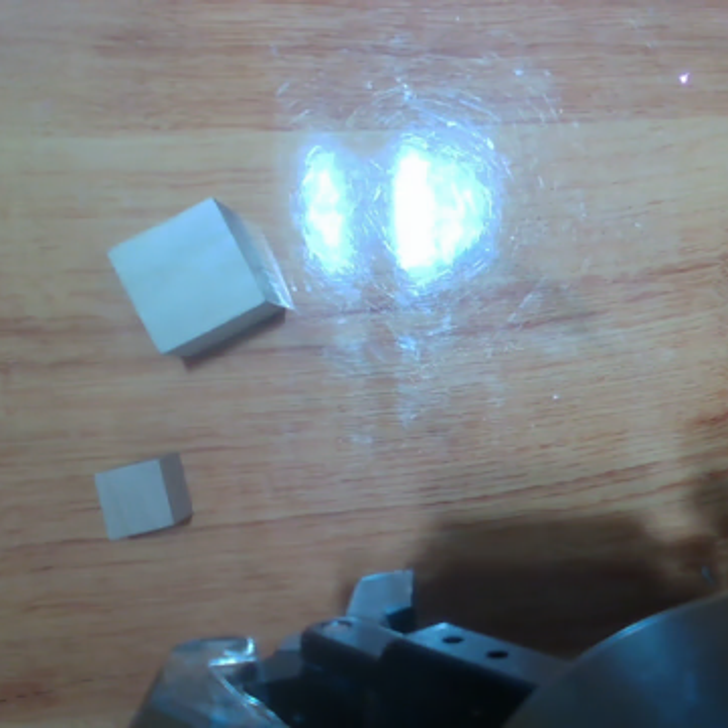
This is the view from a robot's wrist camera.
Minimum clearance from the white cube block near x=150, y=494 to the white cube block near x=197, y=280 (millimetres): 48mm
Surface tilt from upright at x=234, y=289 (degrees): 89°
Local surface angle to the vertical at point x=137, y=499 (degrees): 85°
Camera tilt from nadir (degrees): 4°
